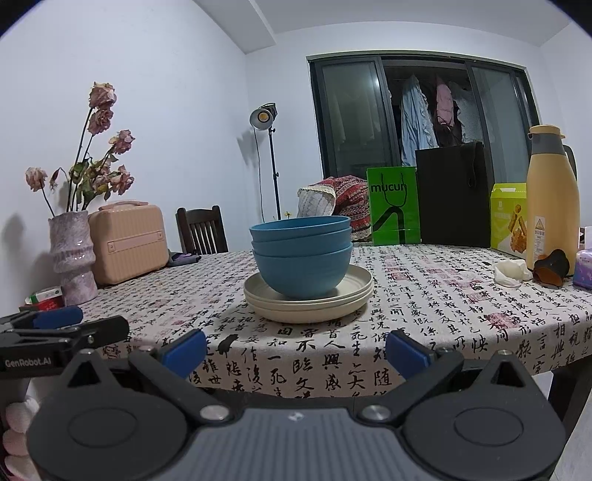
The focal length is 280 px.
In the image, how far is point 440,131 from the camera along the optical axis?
269.7 cm

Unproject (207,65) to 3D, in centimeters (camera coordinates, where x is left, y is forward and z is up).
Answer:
(67.8, 158.6, 152.3)

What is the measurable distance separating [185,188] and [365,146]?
68.05 inches

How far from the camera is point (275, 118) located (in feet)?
7.54

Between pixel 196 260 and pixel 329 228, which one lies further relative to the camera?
pixel 196 260

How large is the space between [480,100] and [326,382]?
3104 mm

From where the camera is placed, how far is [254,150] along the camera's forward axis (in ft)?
8.07

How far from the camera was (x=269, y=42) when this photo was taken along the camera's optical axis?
2078 millimetres

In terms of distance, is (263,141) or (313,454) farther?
(263,141)

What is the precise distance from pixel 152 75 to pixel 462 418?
1697mm

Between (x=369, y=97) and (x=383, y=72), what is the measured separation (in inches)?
13.20

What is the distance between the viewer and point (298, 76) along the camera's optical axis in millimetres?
2210

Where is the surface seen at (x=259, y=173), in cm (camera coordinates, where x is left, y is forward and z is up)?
(32.4, 228.7, 81.3)

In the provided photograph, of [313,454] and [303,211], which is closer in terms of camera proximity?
[313,454]

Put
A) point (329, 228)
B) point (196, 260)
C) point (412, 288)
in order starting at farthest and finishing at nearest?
point (196, 260) > point (412, 288) > point (329, 228)

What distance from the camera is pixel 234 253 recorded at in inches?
47.47

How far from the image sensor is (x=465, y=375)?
74 mm

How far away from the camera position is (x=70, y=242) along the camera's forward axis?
1.875ft

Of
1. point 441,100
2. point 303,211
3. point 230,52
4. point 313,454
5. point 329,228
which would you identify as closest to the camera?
point 313,454

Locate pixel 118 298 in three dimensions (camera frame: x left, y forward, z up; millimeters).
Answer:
(486, 631, -87)

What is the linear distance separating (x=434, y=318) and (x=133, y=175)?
1273 millimetres

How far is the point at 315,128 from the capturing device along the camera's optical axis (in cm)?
230.9

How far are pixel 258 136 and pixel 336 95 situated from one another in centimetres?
89.8
